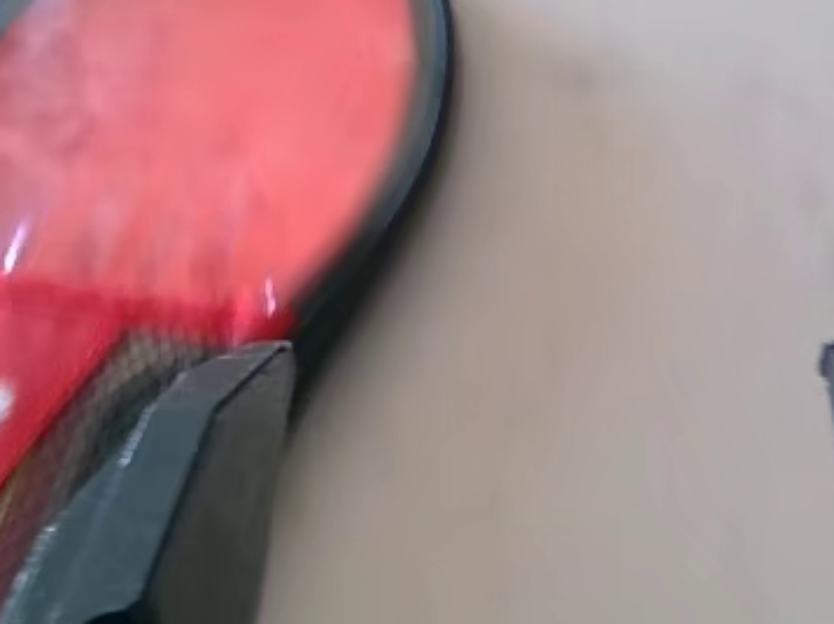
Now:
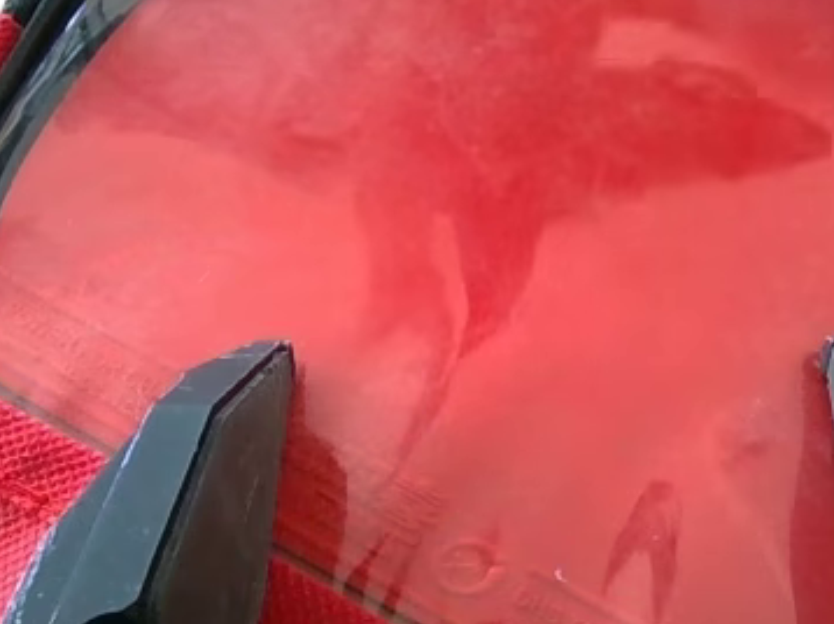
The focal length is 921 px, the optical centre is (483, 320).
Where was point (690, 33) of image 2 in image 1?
[275, 11]
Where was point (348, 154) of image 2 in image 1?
[120, 123]
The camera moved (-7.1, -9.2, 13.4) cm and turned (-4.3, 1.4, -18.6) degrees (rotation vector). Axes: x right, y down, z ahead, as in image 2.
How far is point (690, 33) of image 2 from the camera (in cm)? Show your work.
Match in image 1: (275, 11)
Lens distortion: small
With the camera's turn undone = (275, 11) rotated by (4.3, -1.4, 18.6) degrees = (370, -125)
Parallax in x = 370 − 690 = -320 px
Pixels from centre = 370 − 483 = -113 px
Depth = (focal length × move right − pixels from centre × move ahead) ÷ parallax = (921 × (-7.1) − (-113) × 13.4) ÷ (-320) = (-6539.1 − (-1514.2)) ÷ (-320) = -5024.9 ÷ (-320) = 15.7 cm
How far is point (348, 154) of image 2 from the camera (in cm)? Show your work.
Match in image 1: (120, 123)
Lens distortion: small
With the camera's turn undone = (120, 123) rotated by (4.3, -1.4, 18.6) degrees = (181, -65)
Parallax in y = -65 − 154 = -219 px
Pixels from centre = -65 − 320 = -385 px
Depth = (focal length × move down − pixels from centre × move ahead) ÷ parallax = (921 × (-9.2) − (-385) × 13.4) ÷ (-219) = (-8473.2 − (-5159)) ÷ (-219) = -3314.2 ÷ (-219) = 15.1 cm
